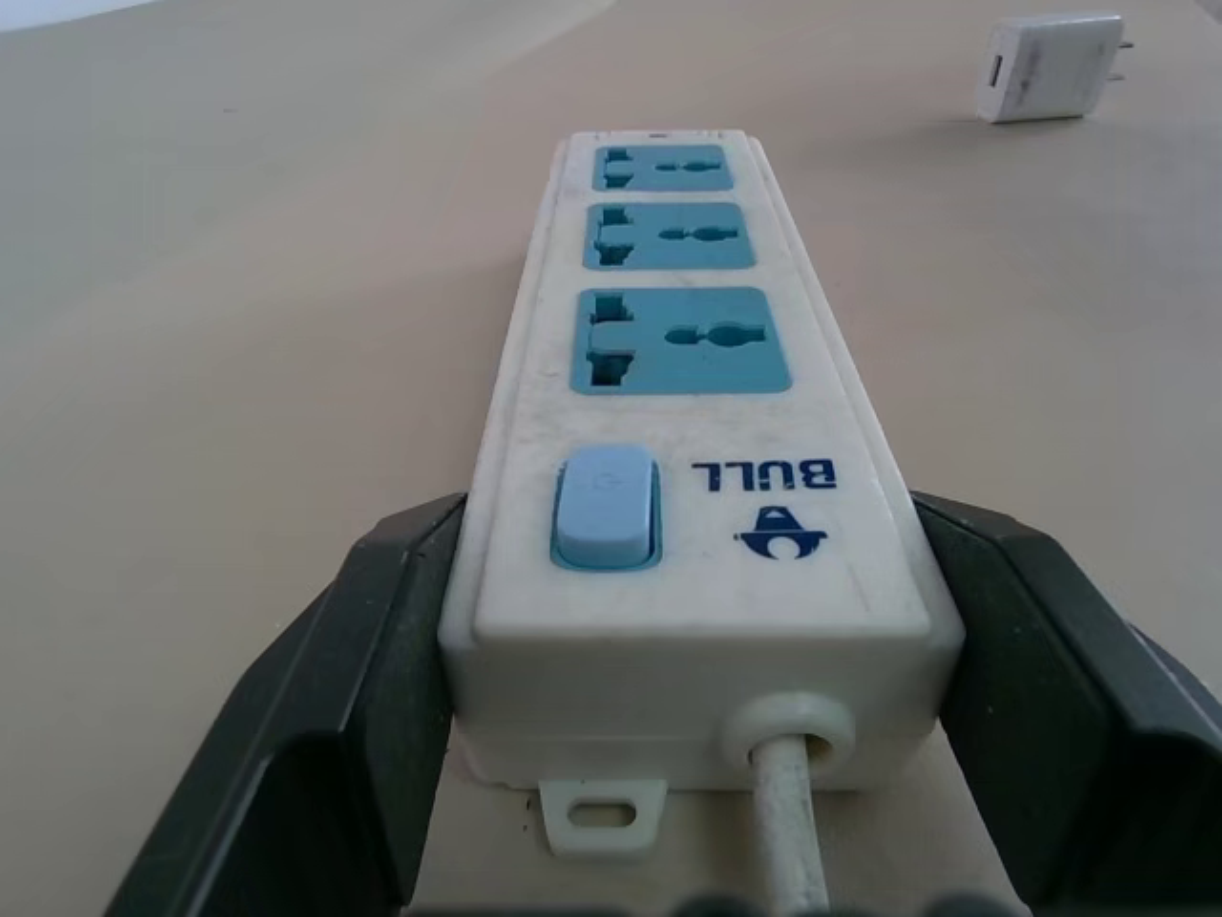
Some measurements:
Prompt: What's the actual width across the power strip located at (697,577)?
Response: 5.8 cm.

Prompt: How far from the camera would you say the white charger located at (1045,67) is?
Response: 29.6 cm.

